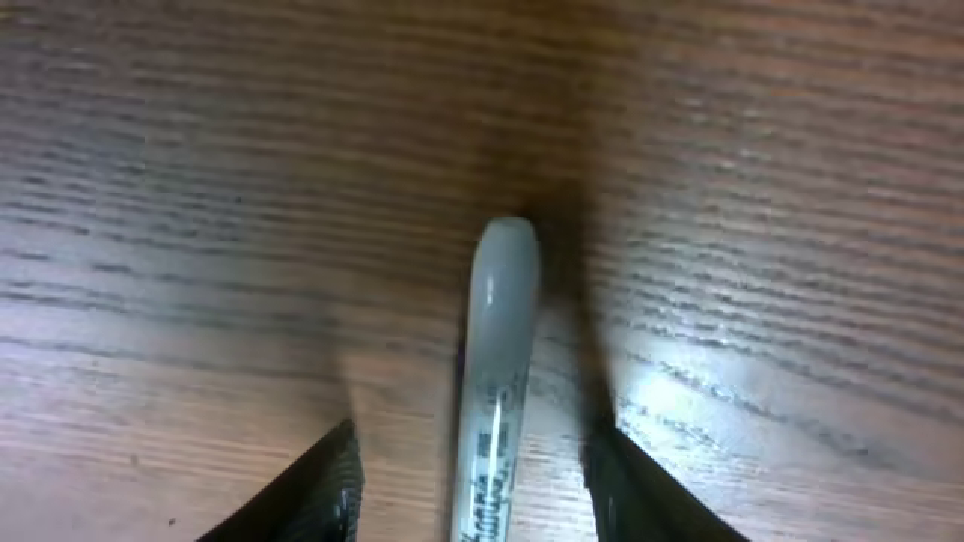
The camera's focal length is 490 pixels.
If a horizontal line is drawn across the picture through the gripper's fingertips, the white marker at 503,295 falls above it.
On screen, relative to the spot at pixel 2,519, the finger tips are higher.
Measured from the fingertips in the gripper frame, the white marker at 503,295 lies 0.004 m right, 0.036 m up and 0.005 m back.
